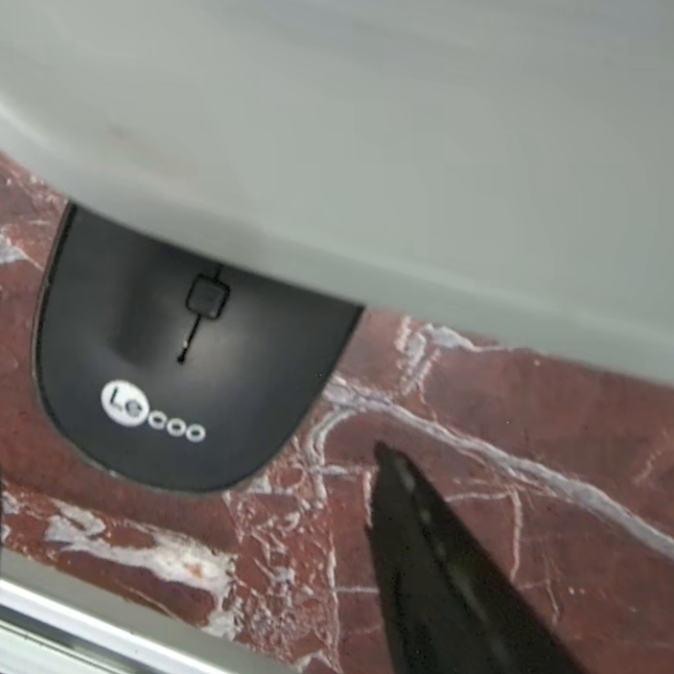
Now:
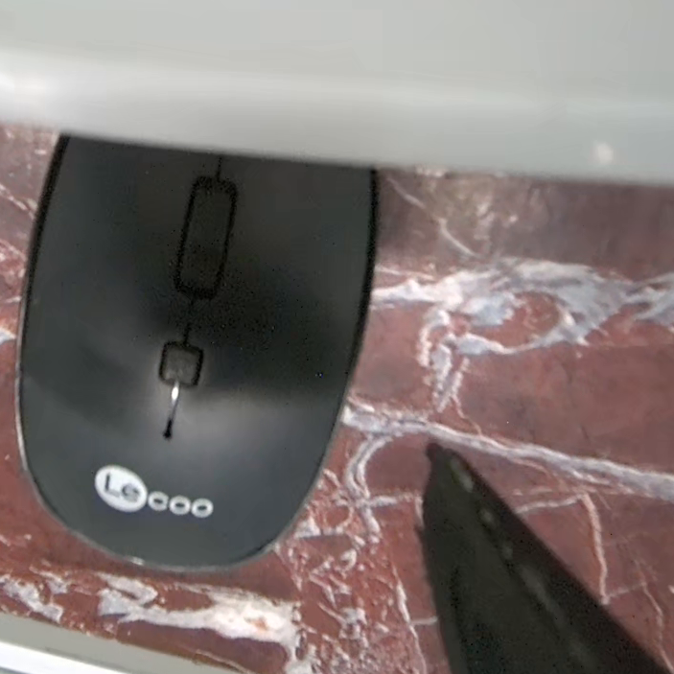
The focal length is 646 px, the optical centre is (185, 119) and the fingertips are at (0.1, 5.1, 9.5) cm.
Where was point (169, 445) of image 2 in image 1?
[179, 369]
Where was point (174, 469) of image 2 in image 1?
[178, 392]
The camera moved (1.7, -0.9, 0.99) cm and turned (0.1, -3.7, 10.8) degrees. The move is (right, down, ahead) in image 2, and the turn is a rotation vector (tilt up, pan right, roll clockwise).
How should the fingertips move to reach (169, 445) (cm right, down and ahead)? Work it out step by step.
In image 1: (179, 369)
Lens distortion: small
With the camera's turn undone = (179, 369) rotated by (-0.1, 3.7, -10.8) degrees = (268, 364)
Parallax in x = 268 - 169 = 99 px
Pixels from centre = 268 - 185 = 83 px
Depth = (focal length * move right - pixels from centre * move ahead) / parallax = (646 * 1.7 - 83 * 0.99) / 99 = (1098.2 - 82.17) / 99 = 1016.03 / 99 = 10.3 cm
Right of the camera: about -0.3 cm
Down from the camera: about 4.8 cm
Offset = (right, down, depth) - fingertips = (-0.3, 4.8, 10.3) - (0.1, 5.1, 9.5) = (-0.4, -0.3, 0.8) cm
Between the fingers? maybe
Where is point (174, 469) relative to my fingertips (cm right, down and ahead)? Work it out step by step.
In image 1: (178, 392)
Lens distortion: small
With the camera's turn undone = (178, 392) rotated by (-0.1, 3.7, -10.8) degrees = (271, 387)
Parallax in x = 271 - 174 = 97 px
Pixels from centre = 271 - 185 = 86 px
Depth = (focal length * move right - pixels from centre * move ahead) / parallax = (646 * 1.7 - 86 * 0.99) / 97 = (1098.2 - 85.14) / 97 = 1013.06 / 97 = 10.4 cm
Right of the camera: about -0.2 cm
Down from the camera: about 5.2 cm
Offset = (right, down, depth) - fingertips = (-0.2, 5.2, 10.4) - (0.1, 5.1, 9.5) = (-0.3, 0.1, 0.9) cm
Between the fingers? maybe
